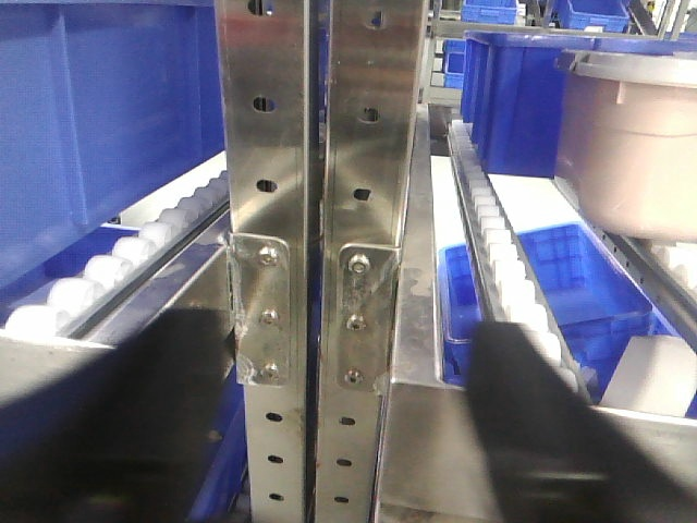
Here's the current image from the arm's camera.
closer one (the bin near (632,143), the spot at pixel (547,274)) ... bin near (632,143)
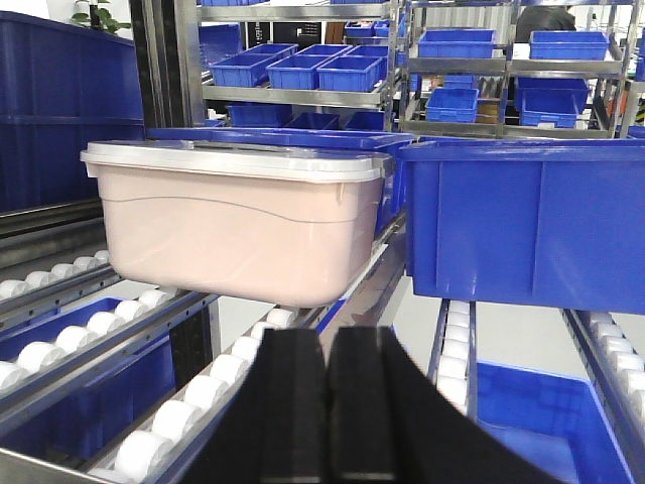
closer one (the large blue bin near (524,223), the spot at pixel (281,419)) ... spot at pixel (281,419)
